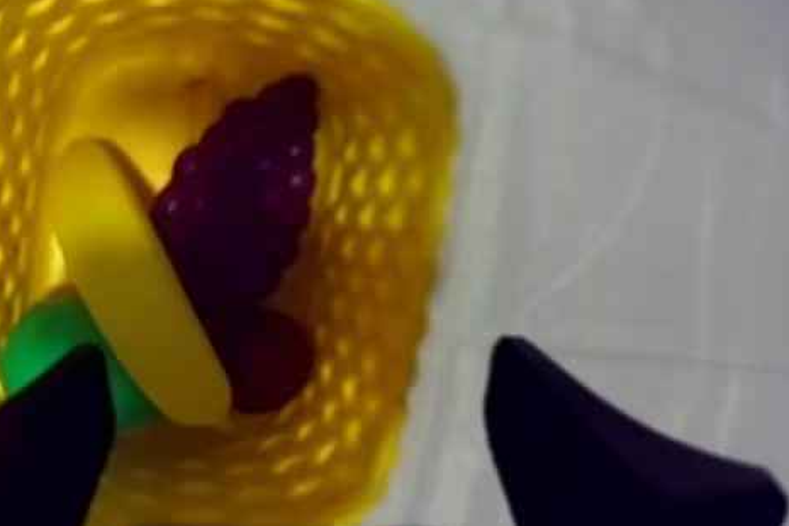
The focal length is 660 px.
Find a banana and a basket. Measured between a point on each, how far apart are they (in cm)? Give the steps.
Banana: at (138, 297), depth ≈ 23.3 cm
Basket: at (416, 119), depth ≈ 24.1 cm
Difference across the image ≈ 12.1 cm
Depth difference = 24.1 - 23.3 = 0.8 cm
Distance = sqrt(difference across the image^2 + depth difference^2) = sqrt(12.1^2 + 0.8^2) = 12.1 cm
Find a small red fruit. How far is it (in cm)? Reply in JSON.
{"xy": [272, 367], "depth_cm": 26.9}
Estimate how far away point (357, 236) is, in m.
0.272
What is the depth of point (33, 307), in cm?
25.5
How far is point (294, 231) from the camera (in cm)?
26.5
